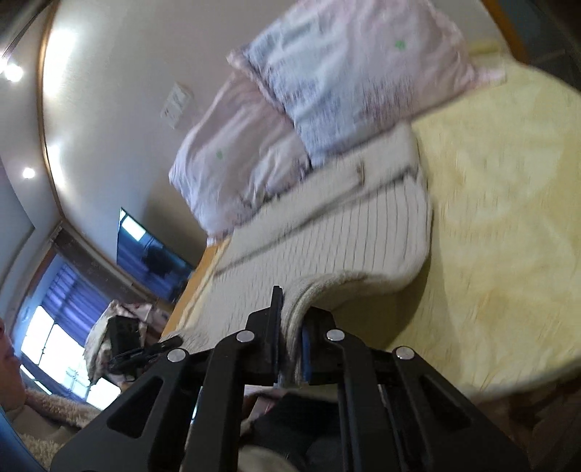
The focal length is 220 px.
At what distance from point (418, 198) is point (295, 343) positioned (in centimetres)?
19.5

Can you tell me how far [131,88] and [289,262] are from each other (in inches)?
35.66

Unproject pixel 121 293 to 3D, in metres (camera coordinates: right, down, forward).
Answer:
(-2.844, 0.978, 2.898)

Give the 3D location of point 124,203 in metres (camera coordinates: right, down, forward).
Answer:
(-1.088, -0.211, 1.171)

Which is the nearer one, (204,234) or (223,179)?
(223,179)

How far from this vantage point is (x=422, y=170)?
0.690 ft

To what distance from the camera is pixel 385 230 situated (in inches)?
8.55

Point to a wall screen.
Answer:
[149,254]

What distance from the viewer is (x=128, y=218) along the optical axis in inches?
37.08

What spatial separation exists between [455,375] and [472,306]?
48 mm

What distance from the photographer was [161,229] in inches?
48.49

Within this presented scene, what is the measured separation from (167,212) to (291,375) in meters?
1.22

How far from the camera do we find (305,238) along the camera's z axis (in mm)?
337

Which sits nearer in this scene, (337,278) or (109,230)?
(337,278)

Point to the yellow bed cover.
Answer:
(490, 218)

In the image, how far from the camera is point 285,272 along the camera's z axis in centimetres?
31.6

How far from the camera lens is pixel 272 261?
14.53 inches

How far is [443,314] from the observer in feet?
0.41

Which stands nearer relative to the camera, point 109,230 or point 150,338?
point 150,338
